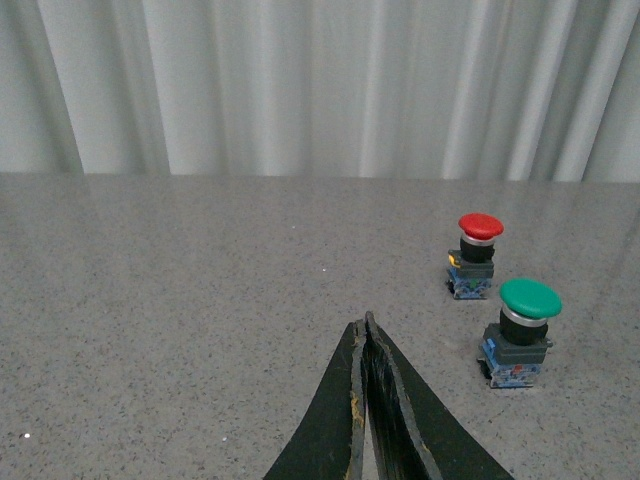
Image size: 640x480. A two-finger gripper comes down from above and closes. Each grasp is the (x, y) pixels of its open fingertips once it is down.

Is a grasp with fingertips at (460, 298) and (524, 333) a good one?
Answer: No

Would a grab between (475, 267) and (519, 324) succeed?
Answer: No

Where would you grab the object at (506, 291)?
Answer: [[480, 330], [558, 323]]

